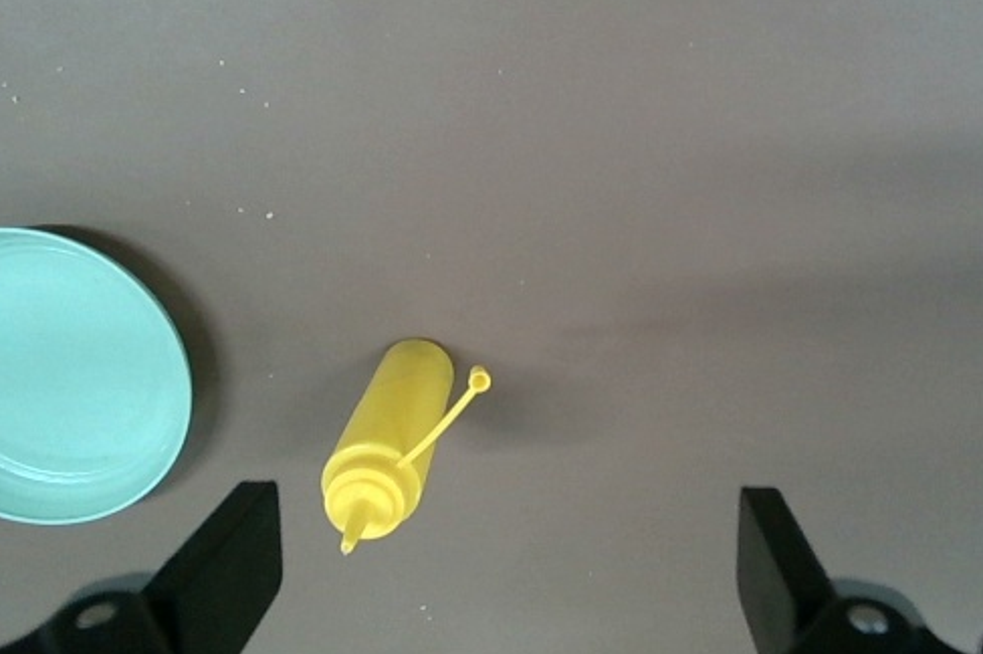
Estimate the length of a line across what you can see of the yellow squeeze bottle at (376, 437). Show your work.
True size ≈ 4.8 cm
Edge pixels: (349, 421), (428, 469)
Size in the image = √((428 - 349)² + (469 - 421)²) = 92 px
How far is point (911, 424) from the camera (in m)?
0.514
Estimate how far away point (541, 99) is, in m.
0.466
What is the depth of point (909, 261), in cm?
48.8
